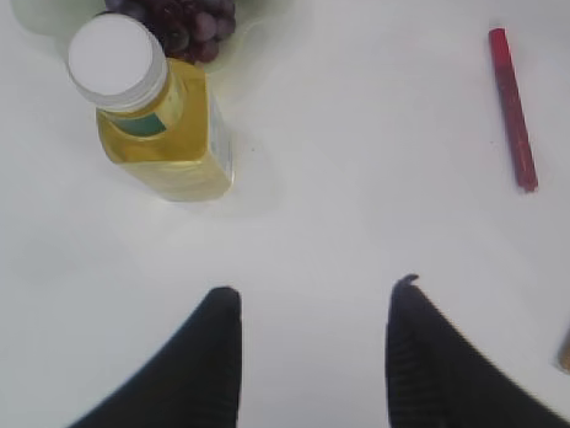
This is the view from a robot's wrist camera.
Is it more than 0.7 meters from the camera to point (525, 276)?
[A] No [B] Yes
A
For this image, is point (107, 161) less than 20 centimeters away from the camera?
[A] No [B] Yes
A
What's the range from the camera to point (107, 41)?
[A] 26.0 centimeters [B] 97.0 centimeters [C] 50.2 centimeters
A
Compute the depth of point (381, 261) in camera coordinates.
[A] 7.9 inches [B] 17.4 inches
B
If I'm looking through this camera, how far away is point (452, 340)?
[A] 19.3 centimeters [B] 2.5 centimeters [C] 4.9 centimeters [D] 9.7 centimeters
D
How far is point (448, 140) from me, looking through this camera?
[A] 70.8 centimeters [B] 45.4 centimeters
B
